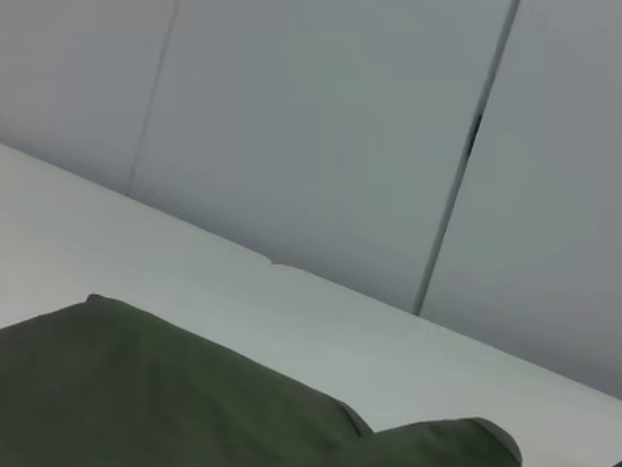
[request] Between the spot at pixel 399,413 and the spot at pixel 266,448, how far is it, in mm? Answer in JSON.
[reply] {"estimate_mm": 237}
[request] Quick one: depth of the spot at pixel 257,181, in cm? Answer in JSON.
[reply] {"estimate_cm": 102.5}
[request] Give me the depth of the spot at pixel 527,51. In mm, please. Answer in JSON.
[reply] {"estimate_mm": 892}
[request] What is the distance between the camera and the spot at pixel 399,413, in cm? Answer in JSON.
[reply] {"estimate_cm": 63.2}
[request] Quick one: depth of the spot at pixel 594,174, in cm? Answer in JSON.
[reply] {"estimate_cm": 87.0}
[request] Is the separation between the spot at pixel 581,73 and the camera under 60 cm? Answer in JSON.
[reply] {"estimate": false}
